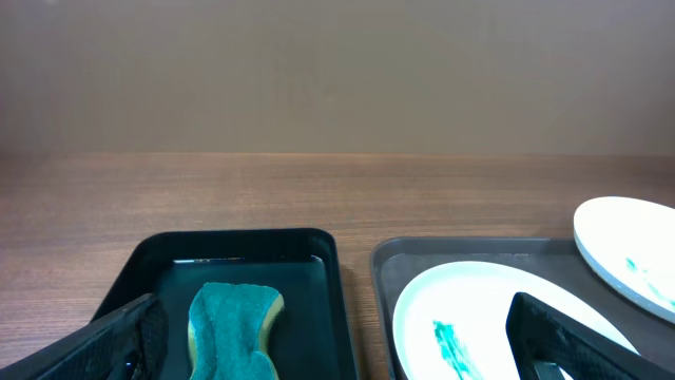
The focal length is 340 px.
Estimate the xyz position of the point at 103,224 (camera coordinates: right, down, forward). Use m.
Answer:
(-0.281, 0.040, 0.408)

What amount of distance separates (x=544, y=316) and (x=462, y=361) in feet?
0.724

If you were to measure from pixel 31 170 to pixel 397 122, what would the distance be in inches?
23.02

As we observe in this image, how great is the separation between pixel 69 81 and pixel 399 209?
0.520 meters

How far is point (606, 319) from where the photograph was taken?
1.020ft

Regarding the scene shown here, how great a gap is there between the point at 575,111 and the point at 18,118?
0.933 meters

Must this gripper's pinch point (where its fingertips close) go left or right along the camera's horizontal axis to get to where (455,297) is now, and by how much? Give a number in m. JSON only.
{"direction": "right", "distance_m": 0.111}

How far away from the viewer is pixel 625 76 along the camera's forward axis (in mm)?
594

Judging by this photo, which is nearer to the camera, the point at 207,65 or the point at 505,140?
the point at 207,65

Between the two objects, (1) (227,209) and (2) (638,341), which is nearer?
(2) (638,341)

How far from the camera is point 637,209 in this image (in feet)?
1.352

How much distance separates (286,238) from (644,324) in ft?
1.120

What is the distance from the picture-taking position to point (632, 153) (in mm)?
679

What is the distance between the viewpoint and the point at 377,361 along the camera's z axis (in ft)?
0.871

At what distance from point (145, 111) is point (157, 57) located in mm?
90

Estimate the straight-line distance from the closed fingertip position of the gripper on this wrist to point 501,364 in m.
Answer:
0.238

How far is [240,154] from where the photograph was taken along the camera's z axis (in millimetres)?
592

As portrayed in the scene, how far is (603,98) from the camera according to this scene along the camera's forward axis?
611 mm

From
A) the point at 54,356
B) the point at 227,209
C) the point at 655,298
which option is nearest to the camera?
the point at 54,356

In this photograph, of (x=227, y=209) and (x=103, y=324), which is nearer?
(x=103, y=324)

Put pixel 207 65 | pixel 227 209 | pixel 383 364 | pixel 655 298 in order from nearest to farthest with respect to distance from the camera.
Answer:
pixel 383 364 < pixel 655 298 < pixel 227 209 < pixel 207 65

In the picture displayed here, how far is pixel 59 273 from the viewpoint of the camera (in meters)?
0.335

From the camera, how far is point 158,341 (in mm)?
92

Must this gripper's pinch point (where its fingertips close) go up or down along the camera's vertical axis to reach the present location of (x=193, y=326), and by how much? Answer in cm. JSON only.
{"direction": "down", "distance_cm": 6.7}

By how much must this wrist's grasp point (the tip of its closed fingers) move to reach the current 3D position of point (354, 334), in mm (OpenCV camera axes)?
(16, 87, 192)

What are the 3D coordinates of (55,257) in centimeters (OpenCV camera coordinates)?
(-29.6, 6.9, 35.6)

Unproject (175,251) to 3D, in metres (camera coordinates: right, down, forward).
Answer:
(-0.162, 0.061, 0.341)
